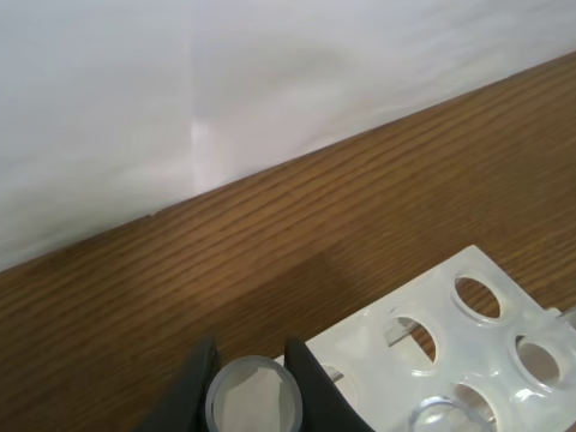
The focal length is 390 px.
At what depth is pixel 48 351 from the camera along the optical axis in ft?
0.628

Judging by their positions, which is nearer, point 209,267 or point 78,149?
point 78,149

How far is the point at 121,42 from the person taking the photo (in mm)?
168

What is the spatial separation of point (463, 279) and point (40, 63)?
0.187 metres

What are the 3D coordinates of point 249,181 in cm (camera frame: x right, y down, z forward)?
(-2.9, -2.5, 28.2)

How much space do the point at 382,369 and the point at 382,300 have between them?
21 millimetres

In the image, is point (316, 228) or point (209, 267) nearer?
point (209, 267)

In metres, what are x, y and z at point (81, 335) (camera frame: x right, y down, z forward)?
(-0.111, 0.064, 0.198)

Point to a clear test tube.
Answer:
[252, 396]

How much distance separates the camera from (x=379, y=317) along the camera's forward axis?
0.126m

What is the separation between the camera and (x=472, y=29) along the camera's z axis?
319 millimetres

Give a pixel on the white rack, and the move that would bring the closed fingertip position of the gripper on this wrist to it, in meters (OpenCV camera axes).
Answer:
(438, 348), offset (0.056, 0.005, 0.029)

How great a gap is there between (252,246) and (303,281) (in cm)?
3.9

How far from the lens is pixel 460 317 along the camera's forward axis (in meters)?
0.132

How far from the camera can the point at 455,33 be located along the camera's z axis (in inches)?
12.22

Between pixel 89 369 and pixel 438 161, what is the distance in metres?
0.280

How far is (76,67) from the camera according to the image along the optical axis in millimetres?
163

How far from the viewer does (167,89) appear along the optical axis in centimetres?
19.7

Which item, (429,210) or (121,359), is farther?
(429,210)

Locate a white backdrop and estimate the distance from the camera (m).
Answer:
[114,108], 0.187 m
